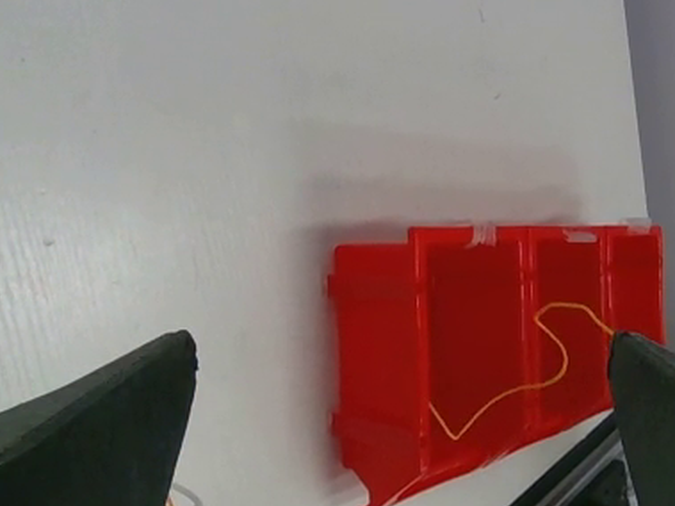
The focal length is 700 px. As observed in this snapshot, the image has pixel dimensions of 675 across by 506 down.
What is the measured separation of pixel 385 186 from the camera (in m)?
0.49

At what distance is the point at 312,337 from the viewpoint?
1.458 feet

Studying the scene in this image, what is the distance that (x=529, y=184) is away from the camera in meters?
0.62

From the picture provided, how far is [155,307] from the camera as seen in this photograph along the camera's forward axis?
1.227 ft

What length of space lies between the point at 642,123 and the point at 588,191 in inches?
8.02

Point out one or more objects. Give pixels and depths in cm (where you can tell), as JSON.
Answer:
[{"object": "bin", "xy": [387, 362], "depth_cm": 41.8}, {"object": "strand", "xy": [526, 387]}]

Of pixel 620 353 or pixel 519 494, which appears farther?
pixel 519 494

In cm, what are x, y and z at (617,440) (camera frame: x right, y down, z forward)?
(30.5, 20.6, 73.4)

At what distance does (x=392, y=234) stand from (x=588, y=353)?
0.21m

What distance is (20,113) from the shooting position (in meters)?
0.33

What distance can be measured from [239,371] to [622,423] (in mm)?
297

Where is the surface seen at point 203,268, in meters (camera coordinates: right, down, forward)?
(-0.073, 0.008, 0.394)

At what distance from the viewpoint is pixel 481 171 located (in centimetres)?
57.4

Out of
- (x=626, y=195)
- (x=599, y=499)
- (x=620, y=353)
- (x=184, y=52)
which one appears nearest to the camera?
(x=620, y=353)

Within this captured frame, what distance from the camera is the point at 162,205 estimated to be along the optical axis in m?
0.38

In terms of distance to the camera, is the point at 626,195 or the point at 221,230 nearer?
the point at 221,230

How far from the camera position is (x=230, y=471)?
40.2 centimetres

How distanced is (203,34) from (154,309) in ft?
0.50
